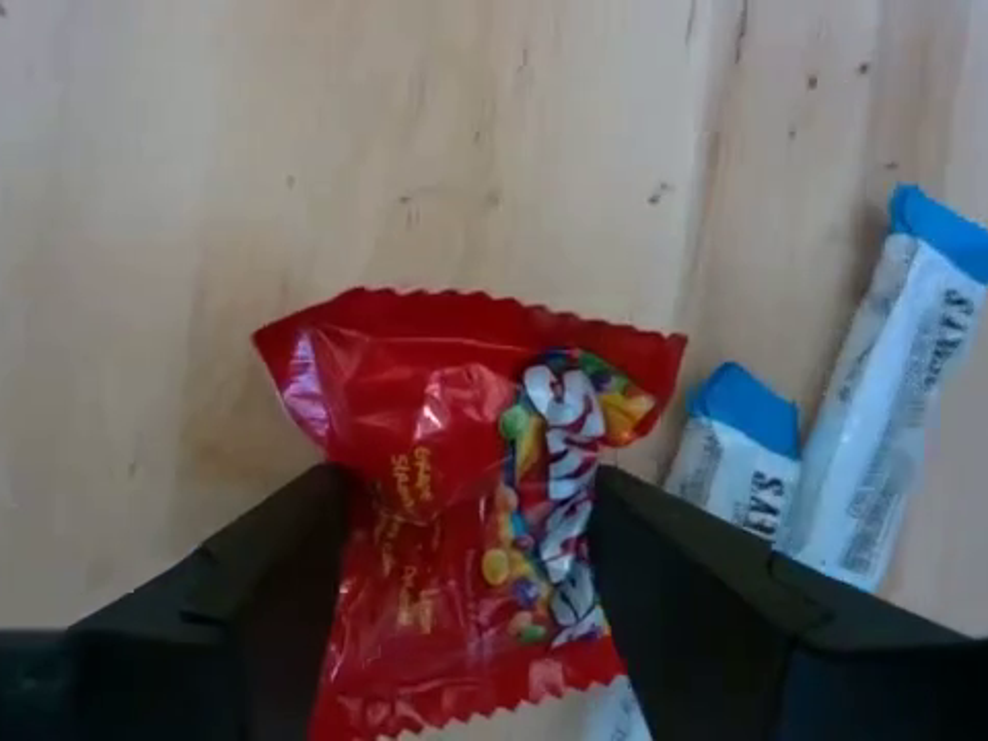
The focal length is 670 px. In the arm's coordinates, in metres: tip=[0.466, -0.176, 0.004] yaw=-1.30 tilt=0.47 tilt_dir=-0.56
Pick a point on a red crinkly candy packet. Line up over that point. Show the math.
Red crinkly candy packet: pixel (460, 392)
Spot straight below the gripper: (465, 493)
Error right in the image: about -0.009 m
Error up in the image: about 0.018 m
Image right, in the arm's axes = (cos(yaw), sin(yaw)) = (cos(-1.30), sin(-1.30)) = (0.267, -0.964)
Image up, in the arm's axes = (-sin(yaw), cos(yaw)) = (0.964, 0.267)
Move = error right * image right + error up * image up = -0.009 * (0.267, -0.964) + 0.018 * (0.964, 0.267) = (0.015, 0.013) m
Target = tip + move = (0.466, -0.176) + (0.015, 0.013) = (0.481, -0.163) m
Distance to move = sqrt(0.015^2 + 0.013^2) = 0.01985 m
Lined up before the move (within 0.02 m)? 0.01985 < 0.02, so yes
